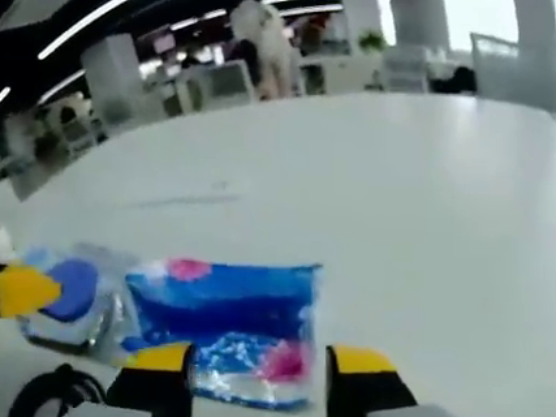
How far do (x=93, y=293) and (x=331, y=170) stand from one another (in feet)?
0.992

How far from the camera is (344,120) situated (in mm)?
529

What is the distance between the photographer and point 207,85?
2.148m

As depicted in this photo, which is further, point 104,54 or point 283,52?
point 104,54

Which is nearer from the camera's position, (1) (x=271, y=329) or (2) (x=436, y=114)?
(1) (x=271, y=329)

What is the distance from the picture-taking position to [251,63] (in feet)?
7.217

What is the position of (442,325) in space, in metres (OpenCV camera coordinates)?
(0.108, 0.073, 0.145)

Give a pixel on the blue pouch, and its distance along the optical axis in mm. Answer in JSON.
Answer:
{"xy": [231, 318], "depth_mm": 153}

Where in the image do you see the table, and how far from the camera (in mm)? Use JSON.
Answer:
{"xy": [451, 246], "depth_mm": 200}

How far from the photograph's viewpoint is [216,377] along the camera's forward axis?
0.140 m

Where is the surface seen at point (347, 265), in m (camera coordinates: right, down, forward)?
(0.054, 0.043, 0.207)

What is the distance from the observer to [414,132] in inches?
16.91

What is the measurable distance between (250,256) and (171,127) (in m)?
0.704

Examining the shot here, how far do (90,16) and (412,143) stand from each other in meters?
4.838

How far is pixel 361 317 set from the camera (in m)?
0.165

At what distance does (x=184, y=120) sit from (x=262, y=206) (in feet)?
2.175

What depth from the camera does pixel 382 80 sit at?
8.297 ft

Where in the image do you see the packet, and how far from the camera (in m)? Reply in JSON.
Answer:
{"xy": [80, 292], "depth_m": 0.201}

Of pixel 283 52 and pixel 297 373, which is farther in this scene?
pixel 283 52

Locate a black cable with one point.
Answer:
[26,403]

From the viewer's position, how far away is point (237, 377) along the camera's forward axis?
13.9 centimetres
